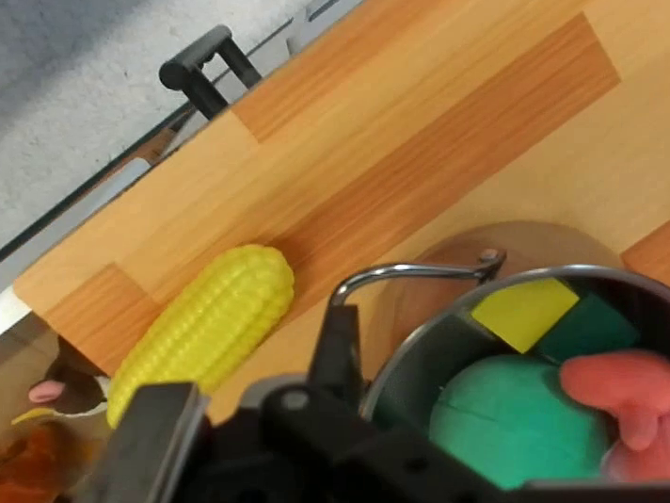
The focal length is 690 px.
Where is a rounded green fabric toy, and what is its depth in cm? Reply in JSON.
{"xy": [511, 427], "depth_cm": 24.8}
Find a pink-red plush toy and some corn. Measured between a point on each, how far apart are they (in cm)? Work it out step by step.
Pink-red plush toy: at (629, 381), depth ≈ 24.6 cm
Corn: at (231, 304), depth ≈ 23.8 cm
Gap across the image ≈ 14.2 cm
Depth gap = 24.6 − 23.8 = 0.8 cm
Total distance = √(gap across the image² + depth gap²) = √(14.2² + 0.8²) = 14.2 cm
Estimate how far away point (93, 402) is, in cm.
33.2
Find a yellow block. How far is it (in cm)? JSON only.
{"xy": [519, 311], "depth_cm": 26.0}
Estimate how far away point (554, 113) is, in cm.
26.1
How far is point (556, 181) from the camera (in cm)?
27.2
